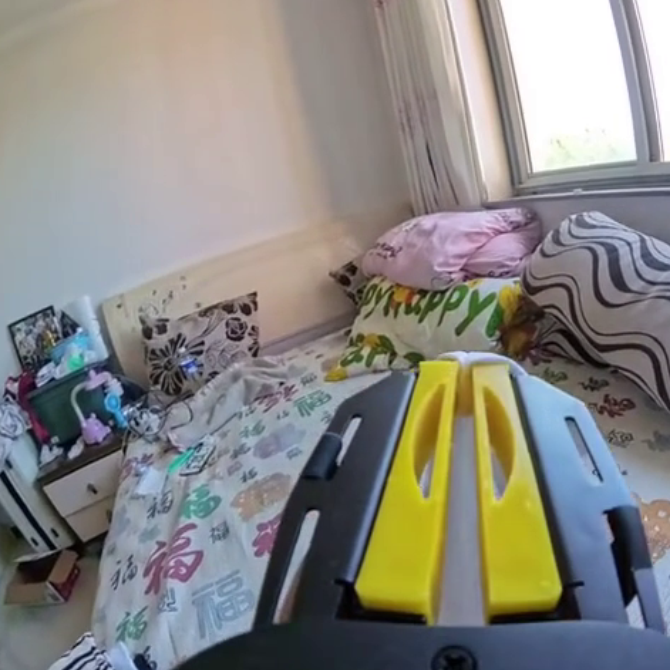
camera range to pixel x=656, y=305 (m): 0.76
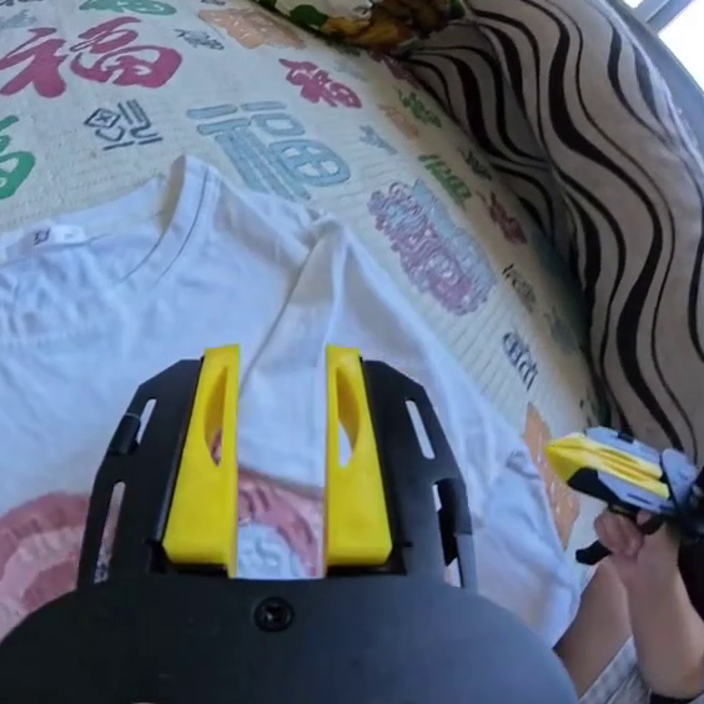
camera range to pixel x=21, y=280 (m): 0.15
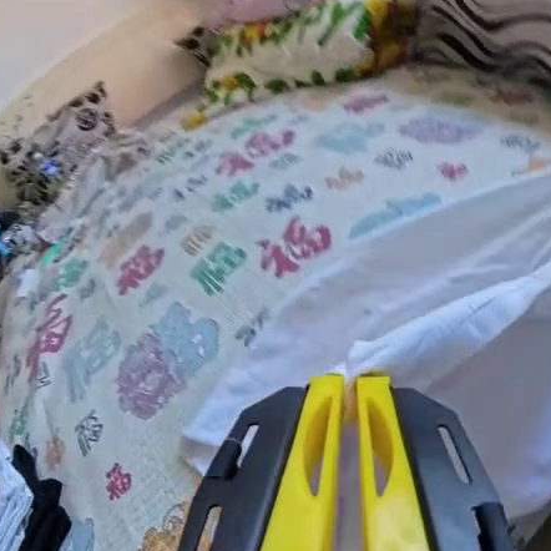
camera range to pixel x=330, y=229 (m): 0.58
